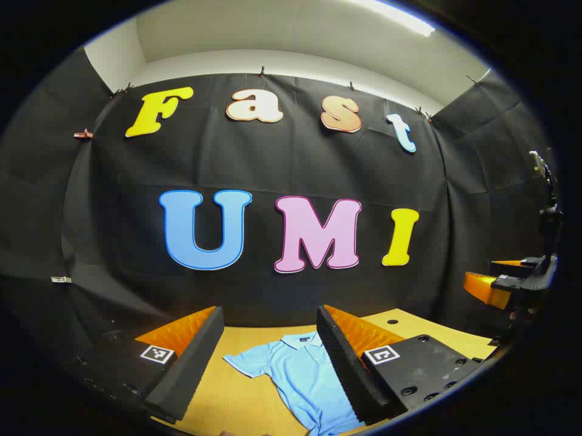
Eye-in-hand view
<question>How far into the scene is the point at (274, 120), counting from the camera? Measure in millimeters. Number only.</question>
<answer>703</answer>
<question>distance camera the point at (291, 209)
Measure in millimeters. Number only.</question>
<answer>683</answer>
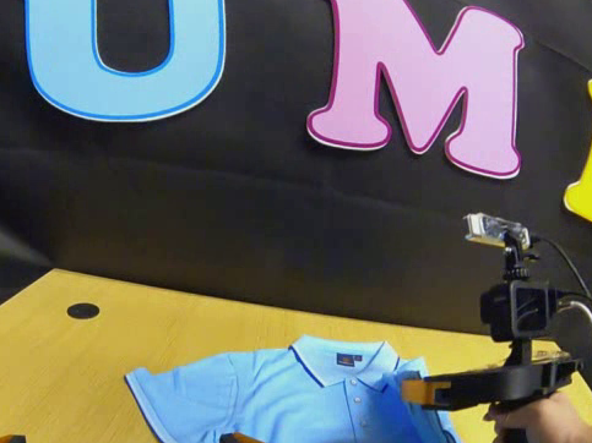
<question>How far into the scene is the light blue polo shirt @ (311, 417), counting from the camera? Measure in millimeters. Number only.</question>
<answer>424</answer>
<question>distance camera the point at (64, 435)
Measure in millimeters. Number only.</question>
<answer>280</answer>
